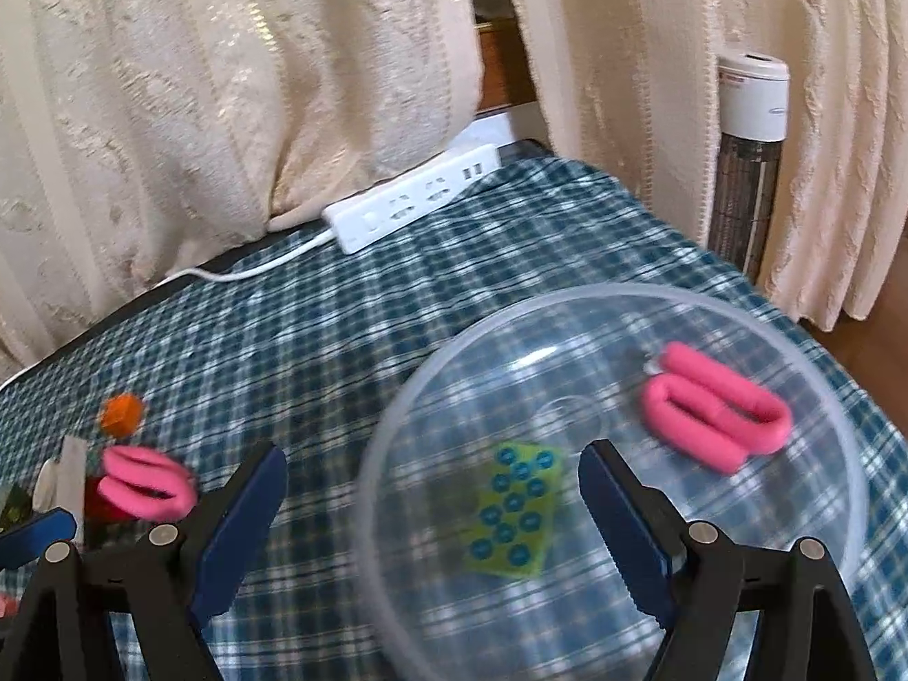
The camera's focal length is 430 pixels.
From where the picture was taken, the white power strip near <362, 219> is about 38 cm away.
The width across the white power strip near <362, 219> works out to 5 cm.
Along the camera's viewing axis, the green block near <507, 539> is 16 cm out.
